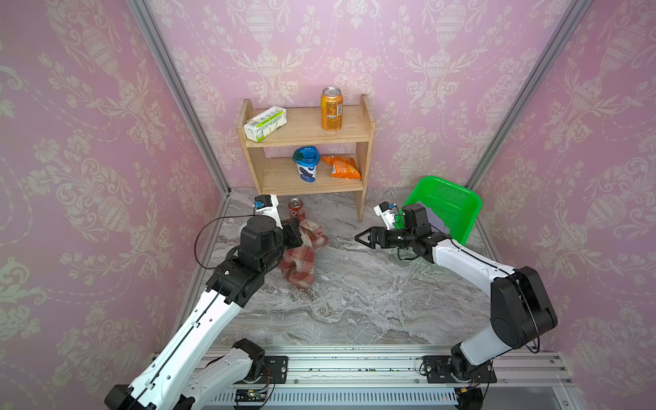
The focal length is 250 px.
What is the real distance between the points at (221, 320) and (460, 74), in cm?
98.6
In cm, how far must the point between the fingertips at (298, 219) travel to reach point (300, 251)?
10.1
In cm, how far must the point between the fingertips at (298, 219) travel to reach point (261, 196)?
14.8
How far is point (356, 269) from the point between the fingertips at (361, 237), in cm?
17.2
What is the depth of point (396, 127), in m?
1.009
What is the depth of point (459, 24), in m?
0.746
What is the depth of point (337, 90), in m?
0.724
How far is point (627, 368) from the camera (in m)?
0.599
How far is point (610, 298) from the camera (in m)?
0.638
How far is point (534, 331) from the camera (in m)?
0.452
